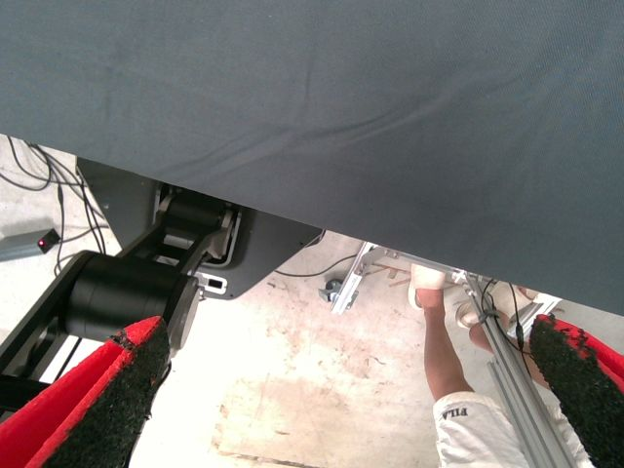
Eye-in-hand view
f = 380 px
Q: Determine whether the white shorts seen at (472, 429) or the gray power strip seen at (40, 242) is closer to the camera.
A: the white shorts
